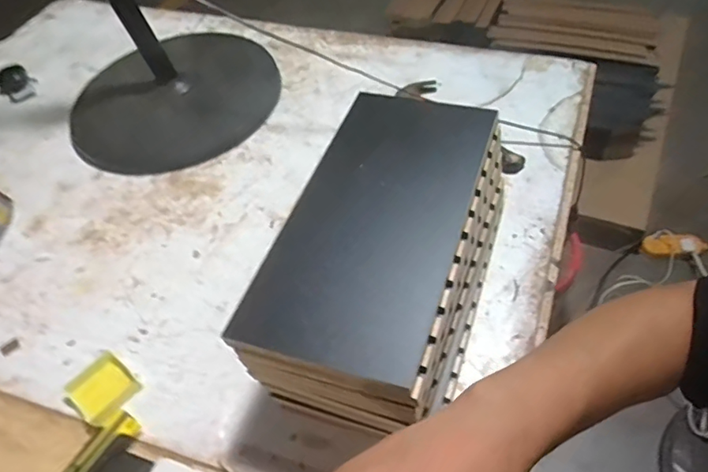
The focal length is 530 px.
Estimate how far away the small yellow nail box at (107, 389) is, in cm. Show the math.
Edges: (76, 411), (125, 365)
Physical size ≈ 8.1 cm
Size in pixels = √((125 − 76)² + (411 − 365)²) = 67 px
Distance = focal length × physical size ÷ size in pixels = 530 × 8.1 ÷ 67 = 64.1 cm
